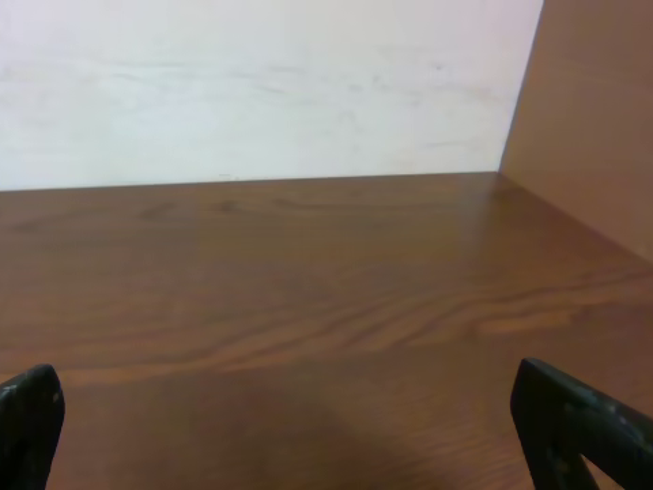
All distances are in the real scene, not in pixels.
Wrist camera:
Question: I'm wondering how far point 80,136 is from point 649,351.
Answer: approx. 63.2 centimetres

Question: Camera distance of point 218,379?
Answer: approx. 30.9 centimetres

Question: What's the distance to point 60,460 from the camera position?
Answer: approx. 24.1 centimetres

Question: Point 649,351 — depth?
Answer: approx. 40.1 centimetres

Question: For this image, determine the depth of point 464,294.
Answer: approx. 44.3 centimetres

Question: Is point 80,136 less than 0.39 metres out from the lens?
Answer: no

